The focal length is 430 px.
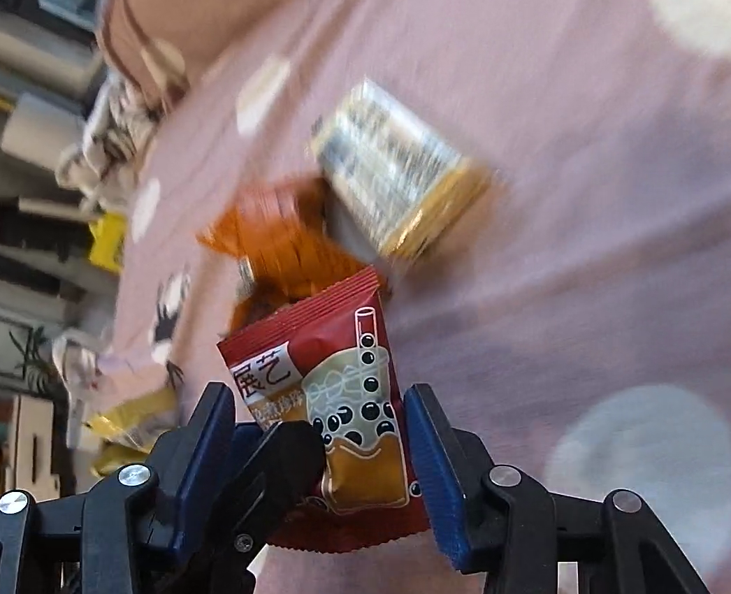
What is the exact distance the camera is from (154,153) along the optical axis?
48.4 centimetres

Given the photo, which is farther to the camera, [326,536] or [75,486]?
[75,486]

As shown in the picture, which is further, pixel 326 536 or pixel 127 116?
pixel 127 116

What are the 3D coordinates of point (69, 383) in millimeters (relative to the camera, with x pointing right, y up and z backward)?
(-584, -180, -703)

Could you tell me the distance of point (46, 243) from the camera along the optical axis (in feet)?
3.388

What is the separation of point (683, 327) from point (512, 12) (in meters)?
0.169

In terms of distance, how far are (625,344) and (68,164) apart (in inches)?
27.26

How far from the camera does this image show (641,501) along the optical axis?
6.5 centimetres

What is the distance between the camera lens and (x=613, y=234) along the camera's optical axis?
0.128m

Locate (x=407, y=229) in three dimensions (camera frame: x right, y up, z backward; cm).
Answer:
(1.7, 2.7, -17.4)

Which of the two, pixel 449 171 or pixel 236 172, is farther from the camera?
pixel 236 172

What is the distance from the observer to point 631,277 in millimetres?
121

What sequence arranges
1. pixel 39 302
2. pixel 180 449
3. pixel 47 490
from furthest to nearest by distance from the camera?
1. pixel 39 302
2. pixel 47 490
3. pixel 180 449

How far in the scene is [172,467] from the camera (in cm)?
7.5

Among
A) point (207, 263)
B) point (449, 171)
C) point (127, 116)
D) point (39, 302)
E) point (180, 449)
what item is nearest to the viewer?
point (180, 449)

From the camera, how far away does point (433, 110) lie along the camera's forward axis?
0.648 ft

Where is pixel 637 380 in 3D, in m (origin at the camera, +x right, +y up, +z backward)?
(0.084, -0.026, -0.112)

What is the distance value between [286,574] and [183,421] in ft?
0.452

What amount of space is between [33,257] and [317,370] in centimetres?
147.5

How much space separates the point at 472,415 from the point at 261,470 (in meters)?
0.079

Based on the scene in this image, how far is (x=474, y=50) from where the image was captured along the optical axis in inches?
7.42

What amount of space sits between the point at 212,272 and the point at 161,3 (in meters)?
0.399

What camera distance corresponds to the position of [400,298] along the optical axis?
0.599ft
